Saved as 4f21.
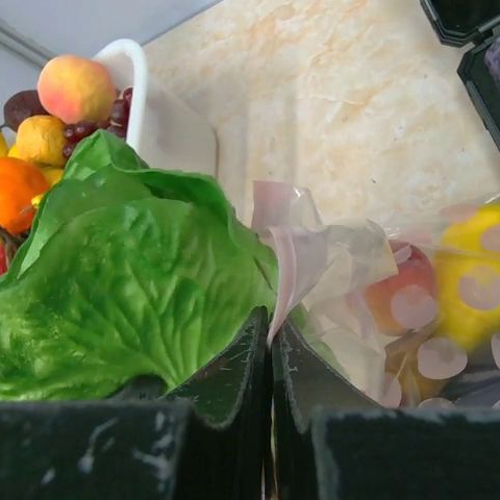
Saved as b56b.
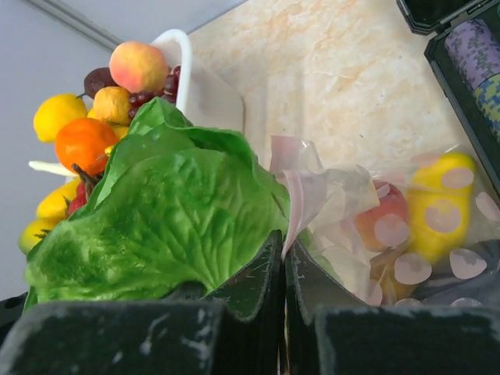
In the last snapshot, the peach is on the left.
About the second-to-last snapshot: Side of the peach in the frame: left.
